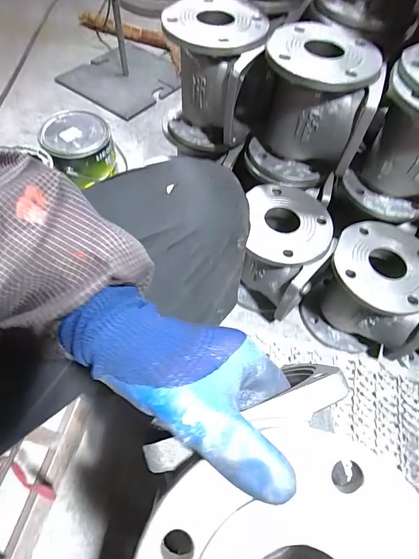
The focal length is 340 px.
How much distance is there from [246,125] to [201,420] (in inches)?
24.70

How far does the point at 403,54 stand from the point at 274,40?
19.1 centimetres

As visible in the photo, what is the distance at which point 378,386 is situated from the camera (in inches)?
18.05

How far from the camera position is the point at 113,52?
1164 mm

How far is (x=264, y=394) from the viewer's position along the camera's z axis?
0.696ft

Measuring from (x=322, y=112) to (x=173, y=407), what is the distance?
528 millimetres

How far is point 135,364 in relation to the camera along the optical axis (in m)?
0.185

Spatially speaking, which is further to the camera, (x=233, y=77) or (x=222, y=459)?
(x=233, y=77)

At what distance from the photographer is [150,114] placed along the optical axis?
3.296ft

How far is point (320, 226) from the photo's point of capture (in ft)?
1.967

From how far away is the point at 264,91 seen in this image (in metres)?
0.655

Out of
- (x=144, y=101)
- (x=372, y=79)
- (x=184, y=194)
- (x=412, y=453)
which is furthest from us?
(x=144, y=101)

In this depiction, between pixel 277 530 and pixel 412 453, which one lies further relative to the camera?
pixel 412 453

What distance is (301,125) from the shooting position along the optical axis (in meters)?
0.570

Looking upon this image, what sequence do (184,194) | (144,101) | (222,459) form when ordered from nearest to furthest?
1. (222,459)
2. (184,194)
3. (144,101)

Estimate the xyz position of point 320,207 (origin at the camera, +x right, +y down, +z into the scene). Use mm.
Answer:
(210, -135, 634)

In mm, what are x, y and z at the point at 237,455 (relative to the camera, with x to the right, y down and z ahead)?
(15, 92, 176)

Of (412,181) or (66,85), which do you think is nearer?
(412,181)

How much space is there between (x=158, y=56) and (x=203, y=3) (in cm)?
62.6

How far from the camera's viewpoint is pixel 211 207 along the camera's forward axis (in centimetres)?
26.8

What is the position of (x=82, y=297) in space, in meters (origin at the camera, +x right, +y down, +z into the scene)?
(-0.071, 0.010, 0.187)

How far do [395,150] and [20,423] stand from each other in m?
0.633

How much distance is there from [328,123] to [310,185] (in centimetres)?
12.5
